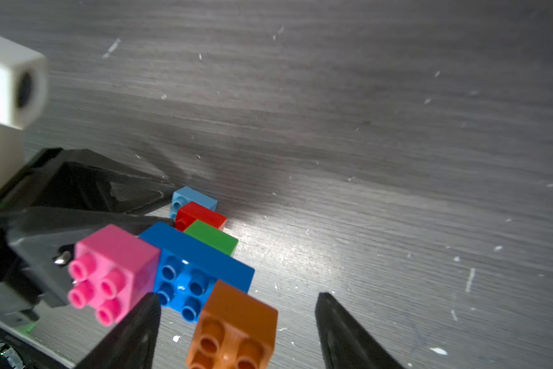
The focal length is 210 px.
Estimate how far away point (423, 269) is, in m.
0.144
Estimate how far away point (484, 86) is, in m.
0.117
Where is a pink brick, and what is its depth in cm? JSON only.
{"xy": [113, 267], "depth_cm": 9.2}
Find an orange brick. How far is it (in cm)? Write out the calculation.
Location: (233, 339)
Edge pixels: (198, 323), (274, 346)
Size in the image = √((274 - 198)² + (346 - 323)²) = 79 px
Real size ≈ 3.1 cm
Depth = focal length × real size / size in the image = 210 × 3.1 / 79 = 8.2 cm
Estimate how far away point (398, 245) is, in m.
0.146
